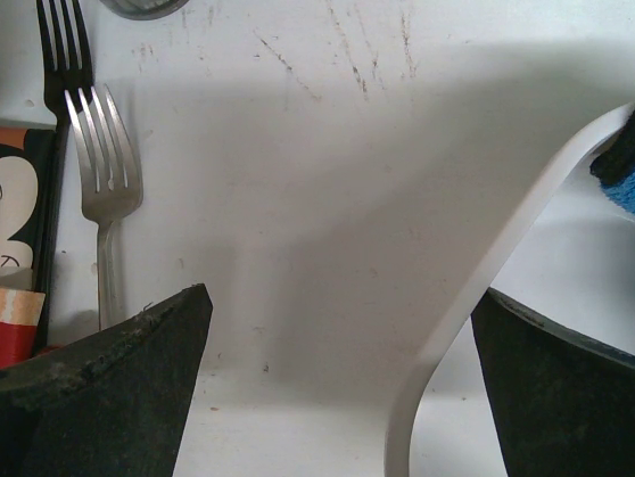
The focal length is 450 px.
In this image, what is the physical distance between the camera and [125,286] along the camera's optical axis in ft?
0.614

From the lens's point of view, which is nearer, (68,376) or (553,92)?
(68,376)

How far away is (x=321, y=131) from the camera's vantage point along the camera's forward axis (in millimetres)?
199

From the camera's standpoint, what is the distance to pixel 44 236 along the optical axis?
0.188 metres

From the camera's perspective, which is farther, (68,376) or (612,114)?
(612,114)

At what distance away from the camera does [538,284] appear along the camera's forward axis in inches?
6.88

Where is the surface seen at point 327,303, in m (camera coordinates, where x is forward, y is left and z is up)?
(0.181, -0.004, -0.026)

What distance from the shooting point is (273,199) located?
0.192m

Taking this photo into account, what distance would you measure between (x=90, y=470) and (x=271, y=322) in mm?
108

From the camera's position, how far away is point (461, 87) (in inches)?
7.87

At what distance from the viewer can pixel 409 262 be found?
183mm

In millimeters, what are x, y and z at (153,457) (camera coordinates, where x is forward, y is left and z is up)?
(98, 37, -49)

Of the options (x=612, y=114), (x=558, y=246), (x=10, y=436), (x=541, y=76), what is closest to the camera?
(x=10, y=436)

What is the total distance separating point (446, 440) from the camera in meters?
0.163

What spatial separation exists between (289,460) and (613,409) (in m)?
0.124

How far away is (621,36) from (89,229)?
0.252 metres

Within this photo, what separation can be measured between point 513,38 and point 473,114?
0.142 ft

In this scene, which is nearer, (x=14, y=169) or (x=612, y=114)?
(x=612, y=114)

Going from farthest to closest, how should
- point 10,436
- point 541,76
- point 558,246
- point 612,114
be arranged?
1. point 541,76
2. point 558,246
3. point 612,114
4. point 10,436

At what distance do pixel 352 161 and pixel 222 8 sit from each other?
0.336ft

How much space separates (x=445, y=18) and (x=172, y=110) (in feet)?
0.440

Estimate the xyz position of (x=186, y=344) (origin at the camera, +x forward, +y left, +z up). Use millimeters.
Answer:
(122, 36, -29)

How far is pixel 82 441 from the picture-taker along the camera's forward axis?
7.2 cm
